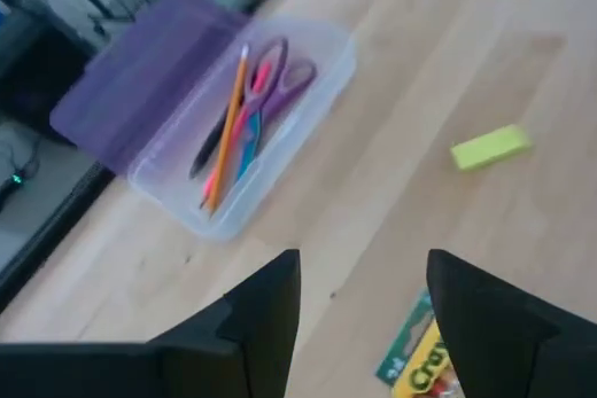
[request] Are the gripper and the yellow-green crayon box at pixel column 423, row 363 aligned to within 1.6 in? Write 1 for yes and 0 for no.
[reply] 0
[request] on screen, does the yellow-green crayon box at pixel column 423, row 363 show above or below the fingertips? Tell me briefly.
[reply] In the frame, the yellow-green crayon box at pixel column 423, row 363 is below the fingertips.
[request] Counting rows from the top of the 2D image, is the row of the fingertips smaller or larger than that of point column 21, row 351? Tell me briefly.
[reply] The row number is smaller for the fingertips.
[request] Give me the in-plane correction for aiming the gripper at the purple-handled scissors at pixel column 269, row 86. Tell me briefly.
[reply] I'd say 2.8 in to the left and 1.5 in up.
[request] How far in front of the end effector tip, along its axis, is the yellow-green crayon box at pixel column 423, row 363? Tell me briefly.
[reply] 2.2 in more.
